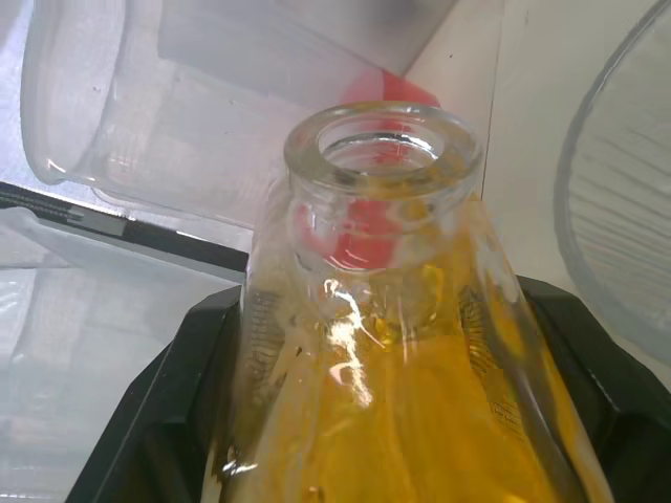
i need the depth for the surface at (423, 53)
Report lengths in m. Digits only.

0.385

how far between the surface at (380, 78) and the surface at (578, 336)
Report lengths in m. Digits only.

0.320

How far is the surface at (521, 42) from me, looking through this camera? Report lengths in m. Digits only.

0.292

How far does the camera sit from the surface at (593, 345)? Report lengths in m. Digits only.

0.066

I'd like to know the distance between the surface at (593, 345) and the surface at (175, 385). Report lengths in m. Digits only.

0.066

